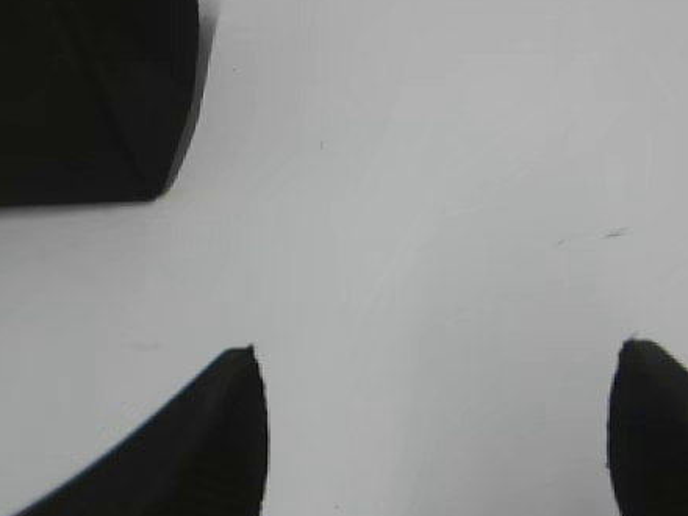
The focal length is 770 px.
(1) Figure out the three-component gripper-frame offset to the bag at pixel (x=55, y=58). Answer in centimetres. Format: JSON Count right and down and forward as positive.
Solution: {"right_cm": -14.8, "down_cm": -1.5, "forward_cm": 21.4}
